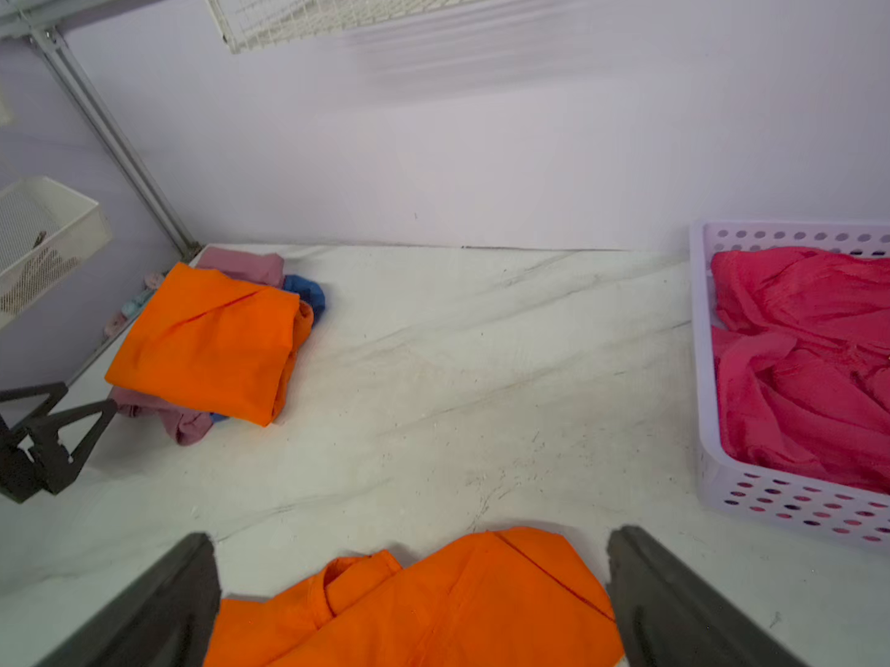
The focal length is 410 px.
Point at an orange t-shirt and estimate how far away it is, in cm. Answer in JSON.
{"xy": [217, 335], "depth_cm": 49.4}
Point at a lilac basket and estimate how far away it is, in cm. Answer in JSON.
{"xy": [847, 525], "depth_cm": 25.7}
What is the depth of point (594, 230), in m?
0.521
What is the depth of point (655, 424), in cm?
37.2
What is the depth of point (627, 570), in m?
0.090
